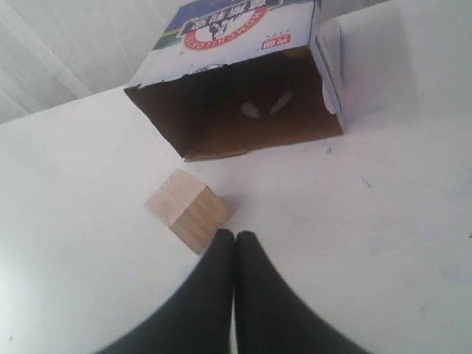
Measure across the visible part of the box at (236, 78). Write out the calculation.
Physical span: about 25.9 cm
Opposite edges: (130, 82), (340, 76)
Span in the image = sqrt((340 - 130)^2 + (82 - 76)^2) = 210 px
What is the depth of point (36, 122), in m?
0.903
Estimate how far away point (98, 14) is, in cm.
80.1
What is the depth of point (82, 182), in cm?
62.6
